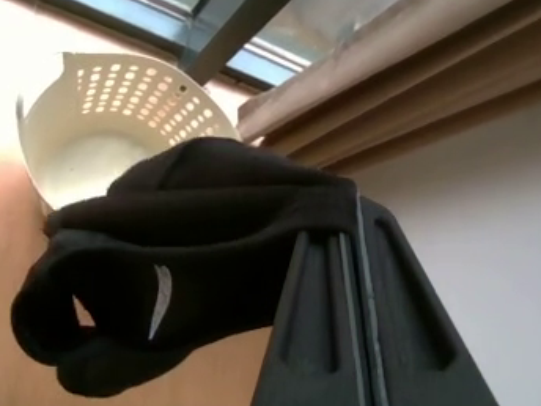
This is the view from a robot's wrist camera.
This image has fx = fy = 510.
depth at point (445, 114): 91.4 centimeters.
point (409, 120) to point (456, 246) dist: 26.2 centimeters.
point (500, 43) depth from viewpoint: 73.0 centimeters.
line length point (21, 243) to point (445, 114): 89.7 centimeters.
